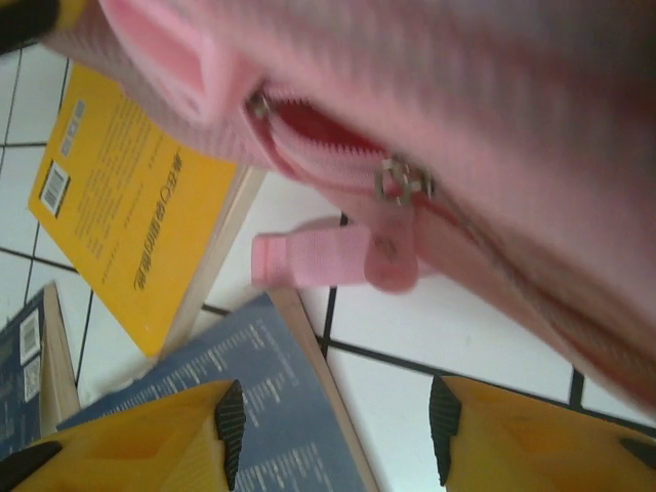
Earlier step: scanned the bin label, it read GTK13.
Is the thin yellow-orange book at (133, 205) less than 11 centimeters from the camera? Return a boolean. false
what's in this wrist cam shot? A pink zippered bag close to the camera, with a yellow book and dark blue books lying near it and yellow-and-black gripper fingers at the bottom edge.
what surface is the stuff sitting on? It's on white tiles with dark grout lines.
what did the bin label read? GTK13
